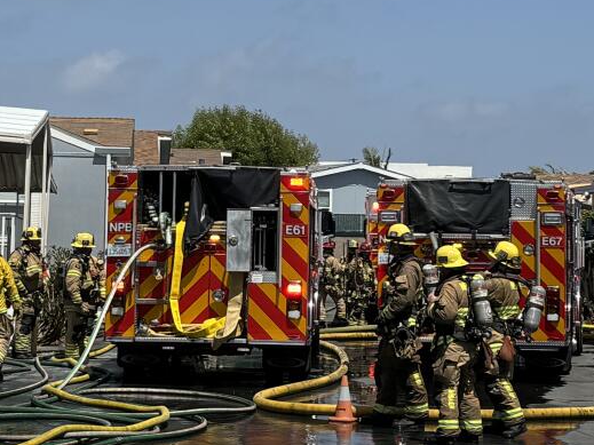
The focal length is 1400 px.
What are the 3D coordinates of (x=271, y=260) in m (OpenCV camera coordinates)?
(-0.30, 0.44, 16.67)

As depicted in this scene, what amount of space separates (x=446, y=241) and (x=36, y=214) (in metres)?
12.5

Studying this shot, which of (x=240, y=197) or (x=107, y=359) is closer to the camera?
(x=240, y=197)

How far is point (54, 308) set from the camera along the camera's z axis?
22.4 metres

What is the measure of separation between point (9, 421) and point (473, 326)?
4.22 m

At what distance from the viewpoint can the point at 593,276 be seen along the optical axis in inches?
1235

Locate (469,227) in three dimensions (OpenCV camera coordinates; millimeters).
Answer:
(2187, 54, 17880)

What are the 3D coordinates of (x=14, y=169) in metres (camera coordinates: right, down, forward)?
(-5.80, -1.08, 28.66)

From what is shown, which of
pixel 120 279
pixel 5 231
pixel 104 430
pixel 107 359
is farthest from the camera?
pixel 5 231

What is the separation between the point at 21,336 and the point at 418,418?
7.31m

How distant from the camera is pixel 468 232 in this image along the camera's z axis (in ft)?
58.9

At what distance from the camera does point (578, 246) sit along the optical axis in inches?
781

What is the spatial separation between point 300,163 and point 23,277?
52.4 m

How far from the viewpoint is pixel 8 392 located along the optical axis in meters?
14.2

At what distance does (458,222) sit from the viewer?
17.9 m

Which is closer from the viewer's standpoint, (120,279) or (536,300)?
(536,300)

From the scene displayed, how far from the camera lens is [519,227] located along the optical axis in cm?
1796

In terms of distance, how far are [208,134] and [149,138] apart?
25.0 metres

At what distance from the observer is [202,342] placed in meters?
16.4

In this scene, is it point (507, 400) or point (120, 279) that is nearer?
point (507, 400)

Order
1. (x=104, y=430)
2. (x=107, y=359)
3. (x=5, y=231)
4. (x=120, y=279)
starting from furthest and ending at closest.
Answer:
1. (x=5, y=231)
2. (x=107, y=359)
3. (x=120, y=279)
4. (x=104, y=430)

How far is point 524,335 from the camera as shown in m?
17.0

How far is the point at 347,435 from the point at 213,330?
3980 mm
